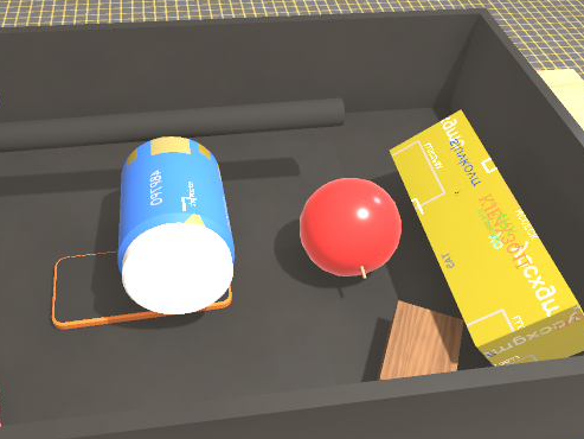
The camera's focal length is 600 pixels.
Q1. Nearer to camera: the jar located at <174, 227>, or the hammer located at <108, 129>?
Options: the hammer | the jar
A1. the jar

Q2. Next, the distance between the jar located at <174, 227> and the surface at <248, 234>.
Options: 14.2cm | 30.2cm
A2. 14.2cm

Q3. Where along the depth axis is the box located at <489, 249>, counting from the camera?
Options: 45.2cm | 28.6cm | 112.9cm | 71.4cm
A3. 45.2cm

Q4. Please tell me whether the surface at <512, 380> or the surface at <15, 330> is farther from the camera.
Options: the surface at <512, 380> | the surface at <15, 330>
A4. the surface at <15, 330>

